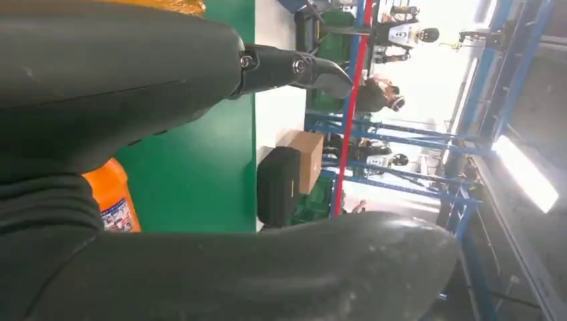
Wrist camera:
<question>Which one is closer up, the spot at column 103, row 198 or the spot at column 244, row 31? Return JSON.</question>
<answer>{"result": "spot at column 103, row 198"}</answer>
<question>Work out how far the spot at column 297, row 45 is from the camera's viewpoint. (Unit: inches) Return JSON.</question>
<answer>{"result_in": 42.3}</answer>
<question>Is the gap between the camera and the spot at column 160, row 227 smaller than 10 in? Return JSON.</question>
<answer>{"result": false}</answer>
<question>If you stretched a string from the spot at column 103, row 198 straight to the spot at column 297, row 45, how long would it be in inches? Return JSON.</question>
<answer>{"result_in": 35.9}</answer>
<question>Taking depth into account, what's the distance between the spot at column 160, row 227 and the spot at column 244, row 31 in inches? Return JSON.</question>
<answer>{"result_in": 19.8}</answer>
